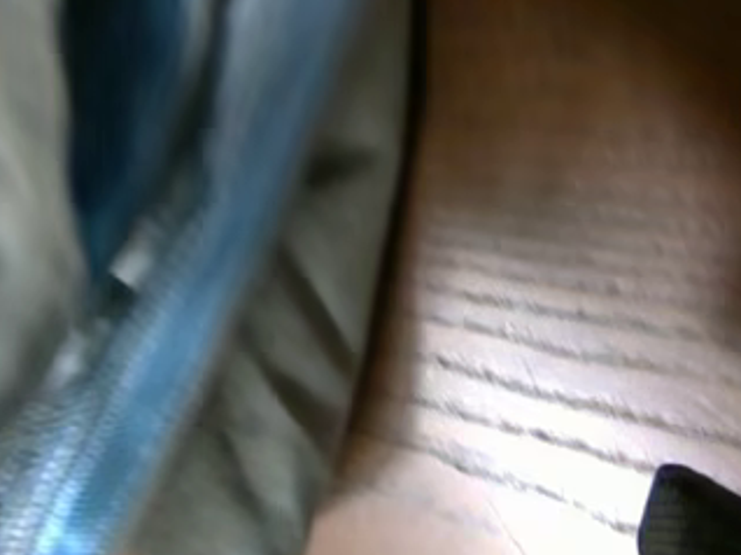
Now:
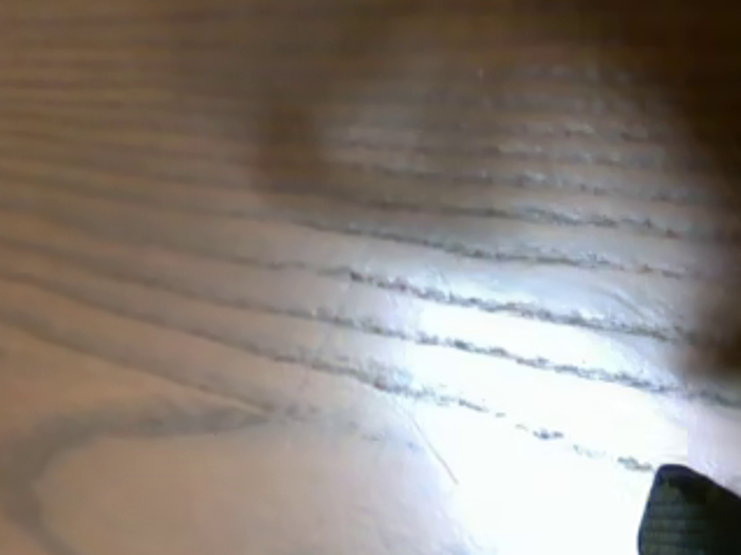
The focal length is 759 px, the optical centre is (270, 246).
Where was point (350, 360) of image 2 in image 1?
[433, 440]
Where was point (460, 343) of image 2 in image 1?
[542, 434]
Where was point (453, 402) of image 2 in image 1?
[532, 489]
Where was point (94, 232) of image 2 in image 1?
hidden
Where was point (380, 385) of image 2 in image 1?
[461, 467]
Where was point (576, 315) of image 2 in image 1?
[659, 419]
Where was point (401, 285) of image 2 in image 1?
[488, 375]
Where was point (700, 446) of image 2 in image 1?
out of view
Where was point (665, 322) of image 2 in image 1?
out of view
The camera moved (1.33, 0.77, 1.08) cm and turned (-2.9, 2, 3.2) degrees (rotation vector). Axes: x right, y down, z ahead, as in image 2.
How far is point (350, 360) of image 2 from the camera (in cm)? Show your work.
Match in image 1: (433, 440)
Lens distortion: small
With the camera's turn undone = (433, 440) rotated by (2.9, -2, -3.2) degrees = (413, 390)
Parallax in x = 413 - 350 = 63 px
Pixels from centre = 413 - 270 = 143 px
Depth = (focal length * move right - pixels from centre * move ahead) / parallax = (759 * 1.33 - 143 * 1.08) / 63 = (1009.47 - 154.44) / 63 = 855.03 / 63 = 13.6 cm
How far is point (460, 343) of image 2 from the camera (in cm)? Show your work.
Match in image 1: (542, 434)
Lens distortion: small
With the camera's turn undone = (542, 434) rotated by (2.9, -2, -3.2) degrees = (519, 377)
Parallax in x = 519 - 460 = 59 px
Pixels from centre = 519 - 270 = 249 px
Depth = (focal length * move right - pixels from centre * move ahead) / parallax = (759 * 1.33 - 249 * 1.08) / 59 = (1009.47 - 268.92) / 59 = 740.55 / 59 = 12.6 cm
